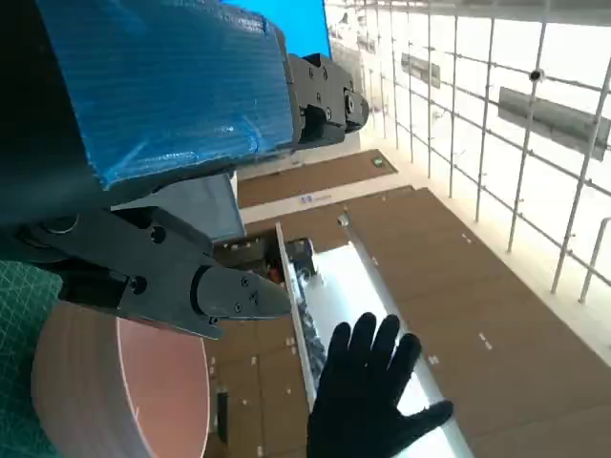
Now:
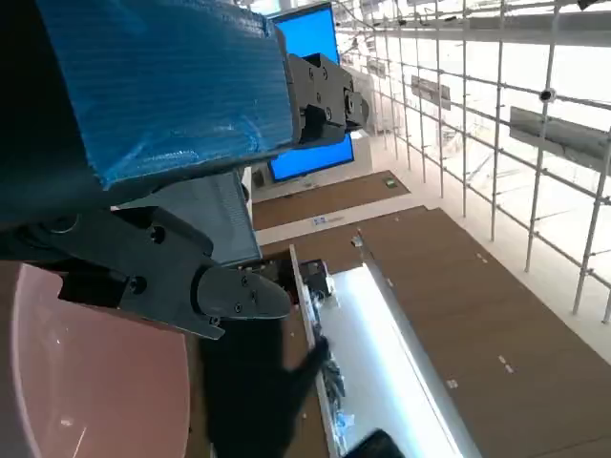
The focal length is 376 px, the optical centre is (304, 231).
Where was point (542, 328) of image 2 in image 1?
[522, 307]
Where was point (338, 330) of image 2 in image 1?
[323, 308]
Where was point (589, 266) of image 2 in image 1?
[569, 247]
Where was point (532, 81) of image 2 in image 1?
[522, 61]
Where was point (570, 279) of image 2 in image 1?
[550, 259]
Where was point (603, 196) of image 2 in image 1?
[586, 178]
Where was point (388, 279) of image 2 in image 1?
[373, 258]
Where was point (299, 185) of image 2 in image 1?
[286, 163]
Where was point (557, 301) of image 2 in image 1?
[535, 281]
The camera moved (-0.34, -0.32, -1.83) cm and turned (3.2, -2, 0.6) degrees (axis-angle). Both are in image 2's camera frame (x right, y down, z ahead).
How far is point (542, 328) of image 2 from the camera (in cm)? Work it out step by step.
In image 1: (522, 307)
Lens distortion: small
Corrected for the turn = (522, 307) rotated by (-3.2, 2, -0.6) degrees = (544, 329)
Disparity in x = 544 − 542 = 2 px, too small to triangulate
Depth by eye ≈ 238.4 cm
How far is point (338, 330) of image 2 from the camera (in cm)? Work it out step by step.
In image 1: (323, 308)
Lens distortion: small
Corrected for the turn = (323, 308) rotated by (-3.2, 2, -0.6) degrees = (337, 330)
Disparity in x = 337 − 338 = -1 px, too small to triangulate
Depth by eye ≈ 285.4 cm
